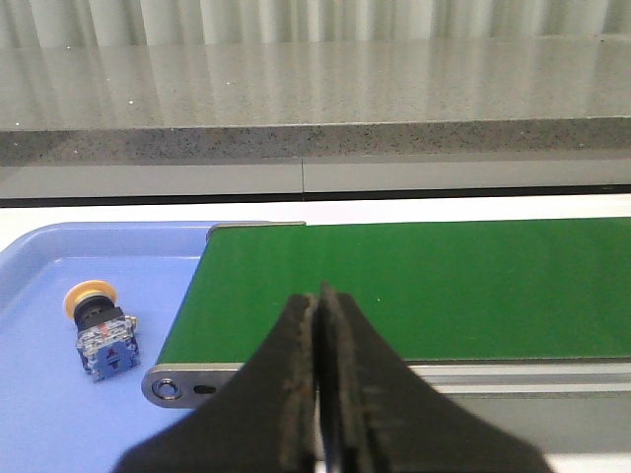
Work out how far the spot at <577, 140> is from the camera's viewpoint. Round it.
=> 53 cm
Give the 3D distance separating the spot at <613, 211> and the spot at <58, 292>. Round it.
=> 55 cm
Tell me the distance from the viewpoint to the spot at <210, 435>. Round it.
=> 6 cm
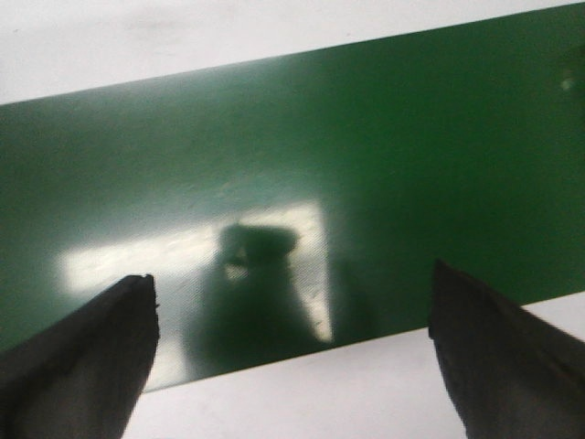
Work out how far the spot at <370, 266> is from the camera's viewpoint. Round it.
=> 23 cm
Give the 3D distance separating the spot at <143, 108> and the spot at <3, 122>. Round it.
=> 7 cm
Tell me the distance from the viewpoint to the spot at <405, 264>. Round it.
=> 23 cm
